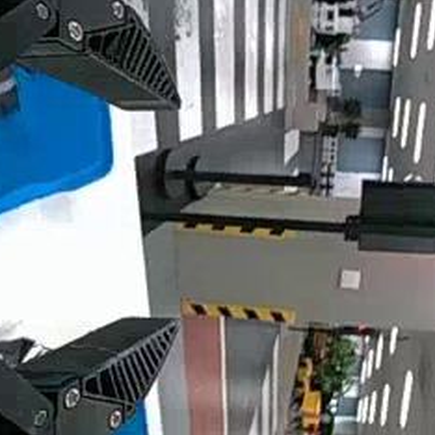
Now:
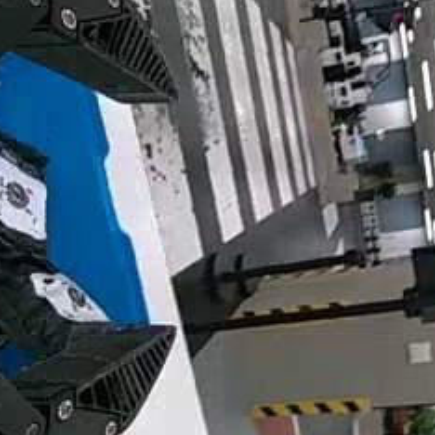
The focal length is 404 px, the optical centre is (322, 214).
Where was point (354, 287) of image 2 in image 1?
[301, 209]
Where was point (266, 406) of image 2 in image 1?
[198, 304]
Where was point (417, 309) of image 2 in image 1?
[356, 234]
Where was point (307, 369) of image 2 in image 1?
[243, 276]
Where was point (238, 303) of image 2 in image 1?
[186, 204]
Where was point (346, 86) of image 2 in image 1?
[334, 10]
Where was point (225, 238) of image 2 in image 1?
[182, 137]
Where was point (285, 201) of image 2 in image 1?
[249, 115]
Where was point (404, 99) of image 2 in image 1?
[390, 40]
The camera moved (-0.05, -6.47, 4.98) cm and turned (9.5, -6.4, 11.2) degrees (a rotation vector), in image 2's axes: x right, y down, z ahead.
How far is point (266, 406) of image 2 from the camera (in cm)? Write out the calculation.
In image 1: (198, 304)
Lens distortion: small
With the camera's turn undone = (198, 304) rotated by (-9.5, 6.4, -11.2) degrees = (267, 393)
Disparity in y = 393 - 406 = -13 px
Pixels from centre = 393 - 214 = 179 px
Depth = (focal length * move down - pixels from centre * move ahead) / disparity = (404 * (-6.47) - 179 * 4.98) / (-13) = (-2613.88 - 891.42) / (-13) = -3505.3 / (-13) = 269.6 cm
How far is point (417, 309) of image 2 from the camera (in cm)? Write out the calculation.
In image 1: (356, 234)
Lens distortion: small
With the camera's turn undone = (356, 234) rotated by (-9.5, 6.4, -11.2) degrees = (413, 291)
Disparity in y = 291 - 309 = -18 px
Pixels from centre = 291 - 214 = 77 px
Depth = (focal length * move down - pixels from centre * move ahead) / disparity = (404 * (-6.47) - 77 * 4.98) / (-18) = (-2613.88 - 383.46) / (-18) = -2997.34 / (-18) = 166.5 cm
